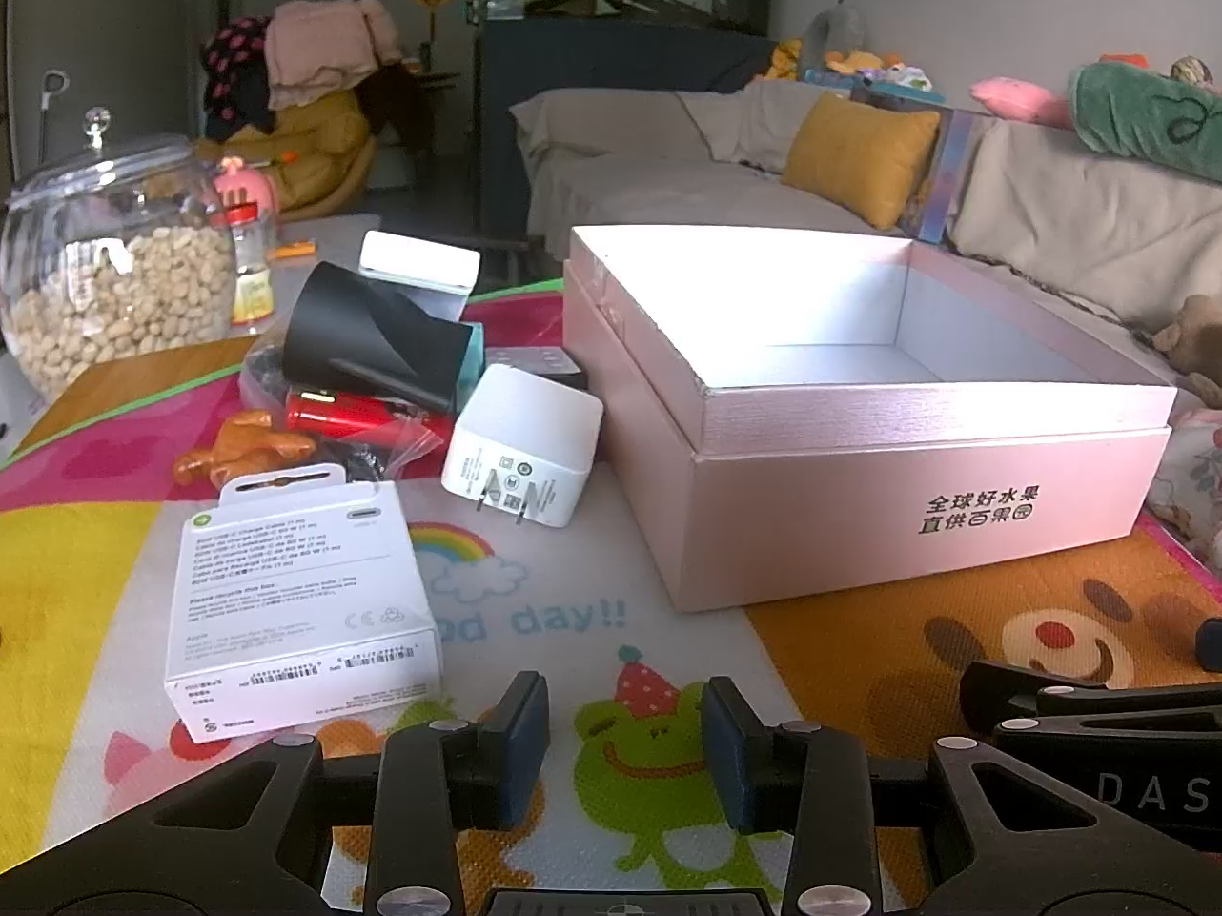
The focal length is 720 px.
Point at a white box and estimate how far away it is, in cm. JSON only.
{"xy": [299, 612], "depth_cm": 16.0}
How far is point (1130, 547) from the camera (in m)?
0.24
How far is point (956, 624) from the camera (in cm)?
20.2
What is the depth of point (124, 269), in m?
0.53
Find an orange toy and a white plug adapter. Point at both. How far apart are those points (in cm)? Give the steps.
Orange toy: pixel (247, 449), depth ≈ 21.9 cm
White plug adapter: pixel (527, 436), depth ≈ 22.8 cm
Gap across the image ≈ 9.7 cm
Depth gap = 22.8 - 21.9 = 0.9 cm
Straight-line distance = sqrt(gap across the image^2 + depth gap^2) = sqrt(9.7^2 + 0.9^2) = 9.7 cm
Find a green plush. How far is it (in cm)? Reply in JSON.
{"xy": [1131, 112], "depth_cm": 67.8}
